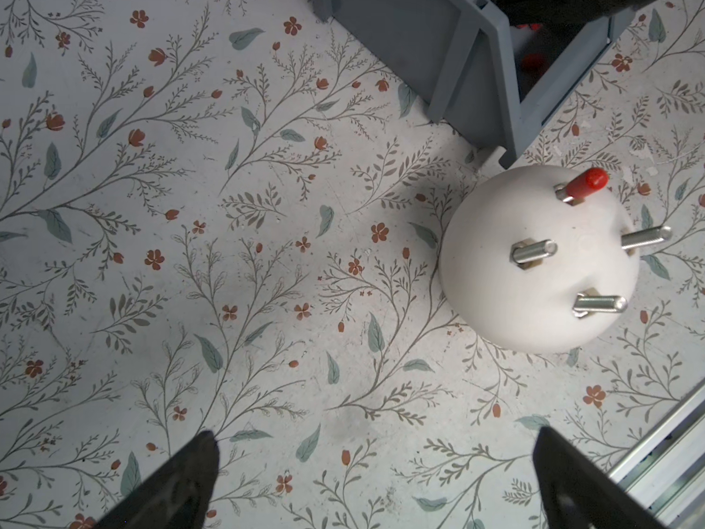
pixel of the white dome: [506, 303]
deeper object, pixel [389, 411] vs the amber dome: Not in this picture
